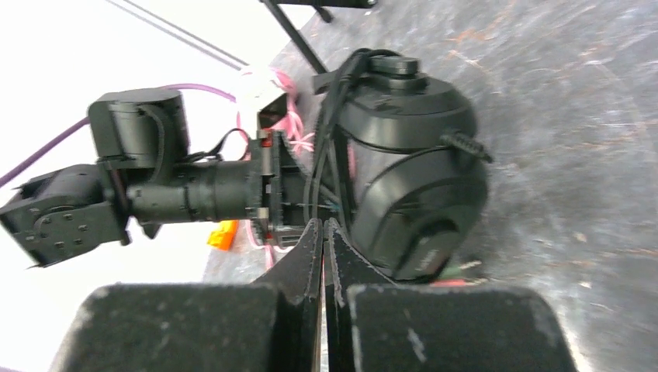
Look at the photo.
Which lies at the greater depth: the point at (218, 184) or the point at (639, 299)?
The point at (218, 184)
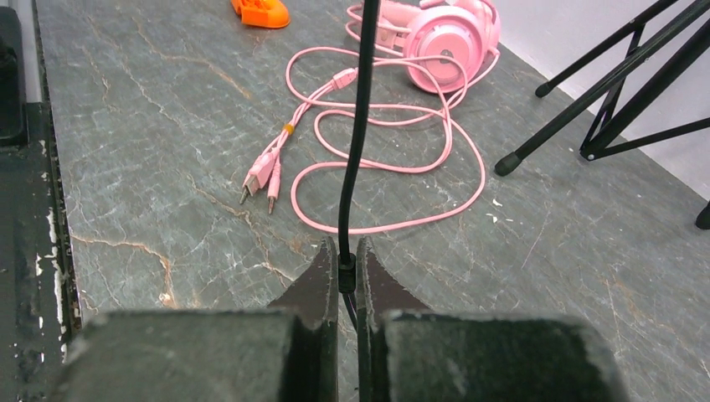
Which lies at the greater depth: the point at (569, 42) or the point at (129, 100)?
The point at (569, 42)
